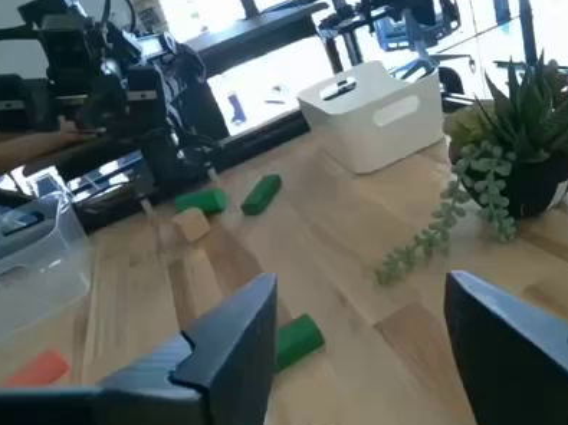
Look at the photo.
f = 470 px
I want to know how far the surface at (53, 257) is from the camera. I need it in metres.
0.513

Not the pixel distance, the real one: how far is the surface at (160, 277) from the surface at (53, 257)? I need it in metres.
0.113

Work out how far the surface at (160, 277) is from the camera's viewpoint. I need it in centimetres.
51.3

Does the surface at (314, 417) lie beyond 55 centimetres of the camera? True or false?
false

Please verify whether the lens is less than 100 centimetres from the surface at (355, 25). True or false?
false

